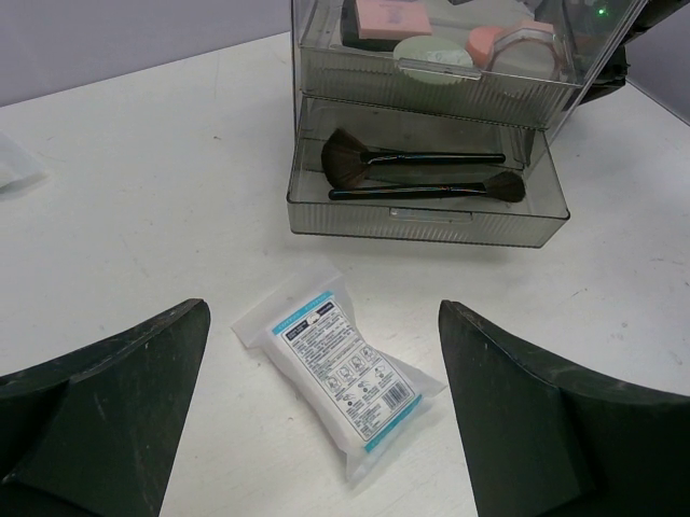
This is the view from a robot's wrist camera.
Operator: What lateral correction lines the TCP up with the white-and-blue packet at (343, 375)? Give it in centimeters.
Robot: right 1.0 centimeters
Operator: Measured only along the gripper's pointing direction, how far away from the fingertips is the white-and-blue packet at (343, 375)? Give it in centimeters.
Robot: 6.2 centimeters
